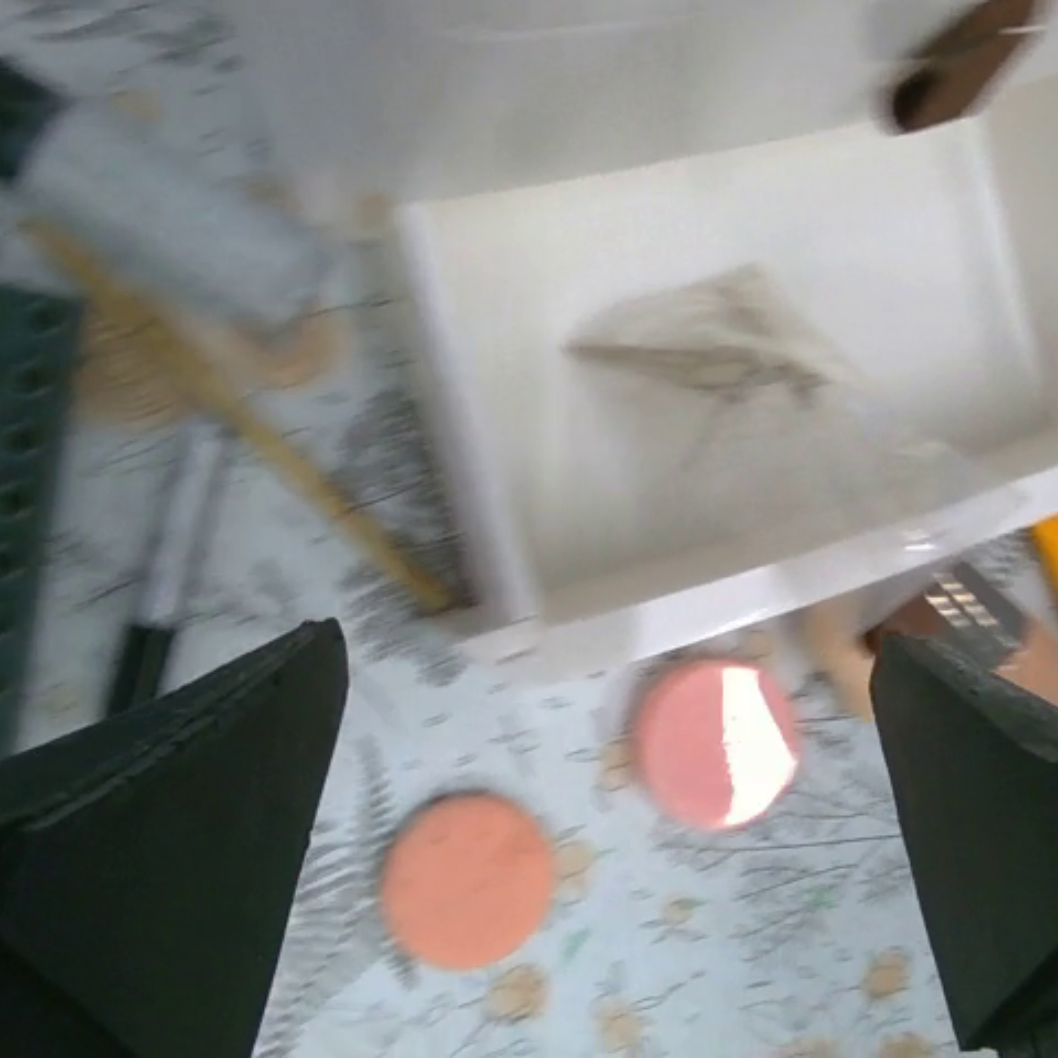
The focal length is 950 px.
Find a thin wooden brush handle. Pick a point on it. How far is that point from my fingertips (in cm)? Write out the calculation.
Where the fingertips would meet: at (607, 659), depth ≈ 14.9 cm
Thin wooden brush handle: at (192, 373), depth ≈ 26.6 cm
Forward = object depth − fingertip depth = 26.6 − 14.9 = 11.7 cm
Right of the fingertips ≈ -11.9 cm
Down from the fingertips ≈ -6.5 cm
Distance = √(forward² + right² + down²) = √(11.7² + (-11.9)² + (-6.5)²) = 17.9 cm
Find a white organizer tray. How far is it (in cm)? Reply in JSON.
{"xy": [970, 243], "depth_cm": 35.5}
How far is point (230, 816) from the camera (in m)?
0.107
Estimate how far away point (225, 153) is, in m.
0.271
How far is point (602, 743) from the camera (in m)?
0.308
